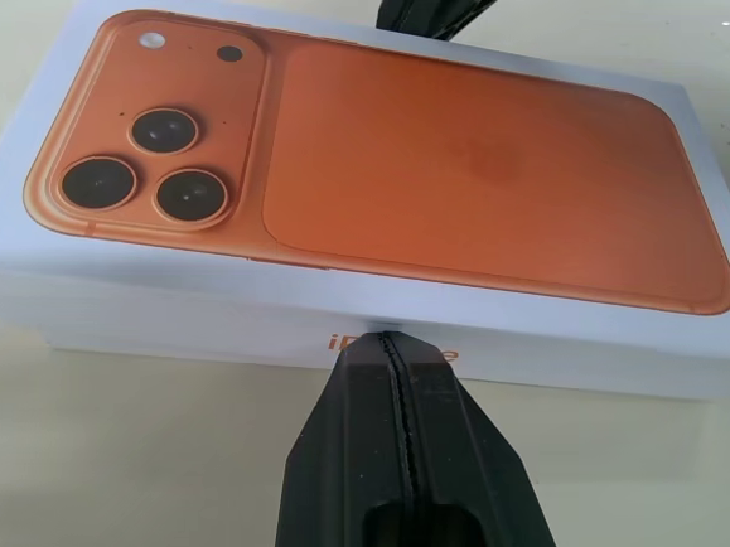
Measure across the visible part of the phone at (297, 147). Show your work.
True size ≈ 14.6 cm
Edges: (58, 115), (705, 203)
Size in the image = √((705 - 58)² + (203 - 115)²) = 653 px
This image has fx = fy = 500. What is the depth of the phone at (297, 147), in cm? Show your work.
Distance = focal length · true size / size in the image = 500 · 14.6 / 653 = 11.2 cm
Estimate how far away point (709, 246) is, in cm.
10.9
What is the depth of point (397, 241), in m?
0.097
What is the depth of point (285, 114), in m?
0.109
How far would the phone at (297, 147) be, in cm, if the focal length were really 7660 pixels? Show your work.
Distance = focal length · true size / size in the image = 7660 · 14.6 / 653 = 171.3 cm
